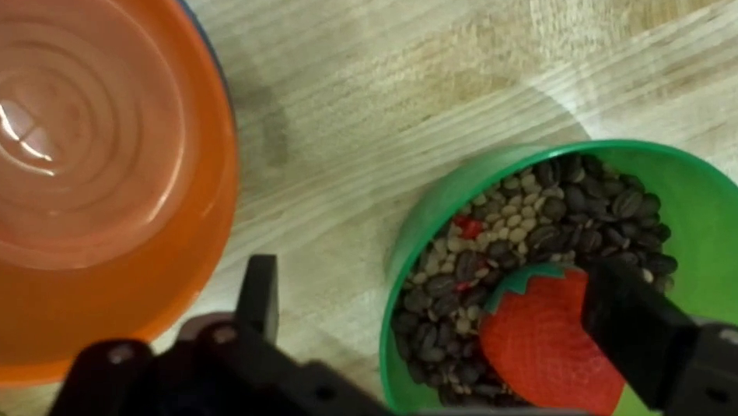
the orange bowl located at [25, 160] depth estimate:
169 millimetres
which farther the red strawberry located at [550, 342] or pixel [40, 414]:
Pixel [40, 414]
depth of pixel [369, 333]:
218 millimetres
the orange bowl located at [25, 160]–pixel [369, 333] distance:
132 millimetres
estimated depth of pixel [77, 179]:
174 millimetres
